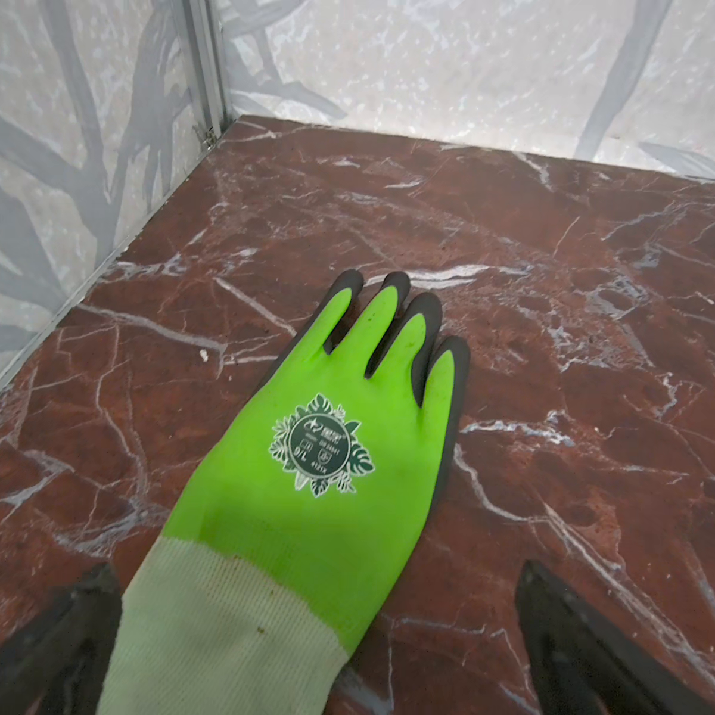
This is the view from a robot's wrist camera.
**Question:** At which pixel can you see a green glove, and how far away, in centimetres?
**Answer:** (x=305, y=445), 18.3 cm

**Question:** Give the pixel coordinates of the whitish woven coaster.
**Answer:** Not in frame.

